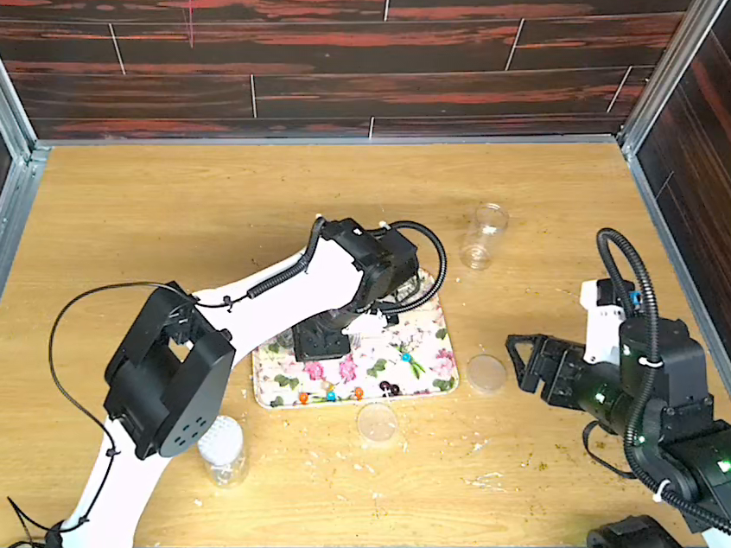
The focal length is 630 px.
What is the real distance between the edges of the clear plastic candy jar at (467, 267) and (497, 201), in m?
0.135
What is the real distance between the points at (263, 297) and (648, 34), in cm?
88.7
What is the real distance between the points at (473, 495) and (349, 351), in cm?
25.4
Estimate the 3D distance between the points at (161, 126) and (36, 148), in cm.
25.3
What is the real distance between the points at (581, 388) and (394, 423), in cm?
29.5
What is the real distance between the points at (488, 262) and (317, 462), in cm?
43.3
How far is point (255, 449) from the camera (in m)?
0.863
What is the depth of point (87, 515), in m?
0.611
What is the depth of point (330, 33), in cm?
104.1
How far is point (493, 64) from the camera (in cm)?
110.6
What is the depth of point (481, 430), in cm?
87.9
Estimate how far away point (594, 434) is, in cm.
66.3
